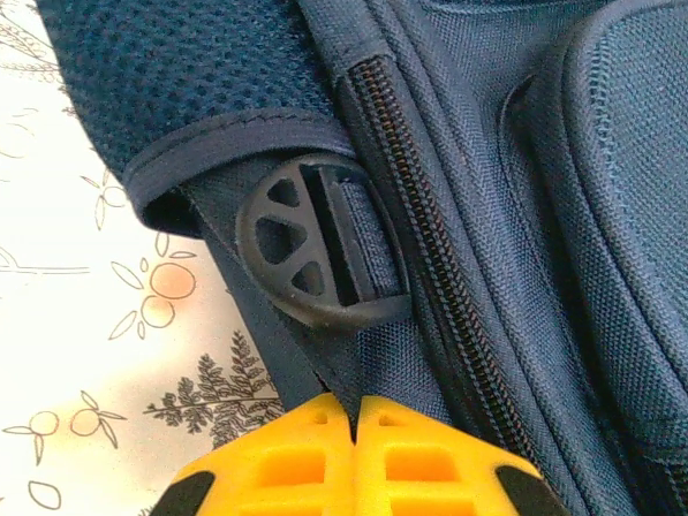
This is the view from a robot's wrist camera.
From where the picture was taken, the point at (282, 108) is about 7.8 centimeters away.
Along the camera's viewing axis, the black plastic buckle at (317, 248) is 7.5 centimeters out.
From the lens, the point at (498, 286) is about 8.0 centimeters away.
